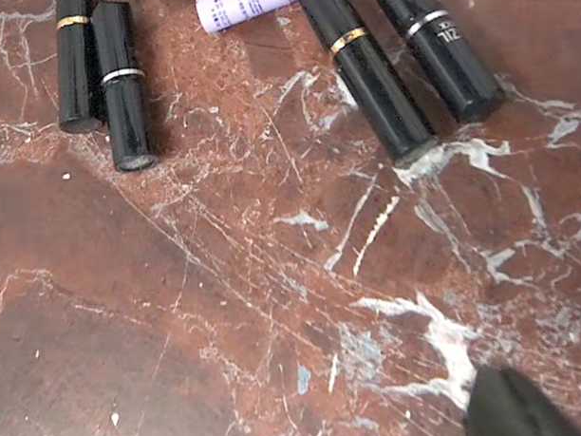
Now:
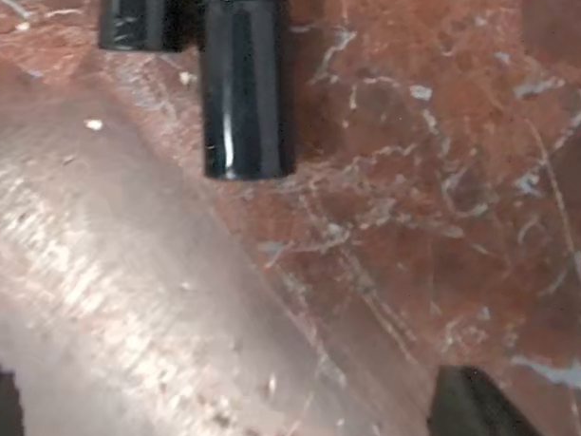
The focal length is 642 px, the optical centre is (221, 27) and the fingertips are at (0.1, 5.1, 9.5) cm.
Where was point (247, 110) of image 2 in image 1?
[127, 129]
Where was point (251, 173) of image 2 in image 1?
[131, 156]
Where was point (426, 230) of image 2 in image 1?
[226, 172]
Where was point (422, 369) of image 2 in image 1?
[235, 241]
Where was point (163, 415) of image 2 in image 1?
[112, 316]
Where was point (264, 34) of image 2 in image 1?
[132, 95]
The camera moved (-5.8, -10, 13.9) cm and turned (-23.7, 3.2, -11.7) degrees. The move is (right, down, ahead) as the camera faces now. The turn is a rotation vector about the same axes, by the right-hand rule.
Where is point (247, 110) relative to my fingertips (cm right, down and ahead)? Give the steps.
Same point in image 1: (127, 129)
Lens distortion: small
Without the rotation = (127, 129) rotated by (23.7, -3.2, 11.7) degrees = (95, -166)
Shift in y = -166 - 110 = -276 px
Pixels from centre = -166 - 27 = -193 px
Depth = (focal length * move down - pixels from centre * move ahead) / shift = (642 * (-10) - (-193) * 13.9) / (-276) = (-6420 - (-2682.7)) / (-276) = -3737.3 / (-276) = 13.5 cm
Right of the camera = (x - centre x) * depth / focal length = (247 - 221) * 13.5 / 642 = 0.5 cm
Down from the camera = (y - centre y) * depth / focal length = (110 - 27) * 13.5 / 642 = 1.7 cm
Offset = (right, down, depth) - fingertips = (0.5, 1.7, 13.5) - (0.1, 5.1, 9.5) = (0.4, -3.4, 4.0) cm
Between the fingers? no
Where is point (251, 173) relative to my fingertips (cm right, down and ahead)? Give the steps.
Same point in image 1: (131, 156)
Lens distortion: small
Without the rotation = (131, 156) rotated by (23.7, -3.2, 11.7) degrees = (96, -137)
Shift in y = -137 - 173 = -310 px
Pixels from centre = -137 - 27 = -164 px
Depth = (focal length * move down - pixels from centre * move ahead) / shift = (642 * (-10) - (-164) * 13.9) / (-310) = (-6420 - (-2279.6)) / (-310) = -4140.4 / (-310) = 13.4 cm
Right of the camera ~ 0.6 cm
Down from the camera ~ 2.8 cm
Offset = (right, down, depth) - fingertips = (0.6, 2.8, 13.4) - (0.1, 5.1, 9.5) = (0.5, -2.3, 3.9) cm
Between the fingers? no
